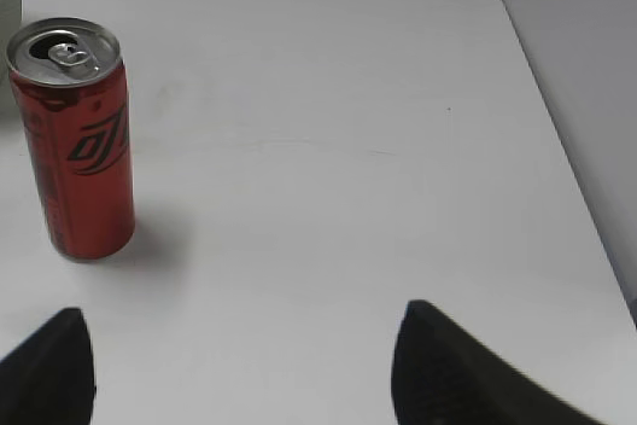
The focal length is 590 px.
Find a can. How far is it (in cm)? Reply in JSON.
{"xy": [66, 68], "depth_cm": 27.9}
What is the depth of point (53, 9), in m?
0.545
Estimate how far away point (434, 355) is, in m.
0.101
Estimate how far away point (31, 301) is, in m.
0.355
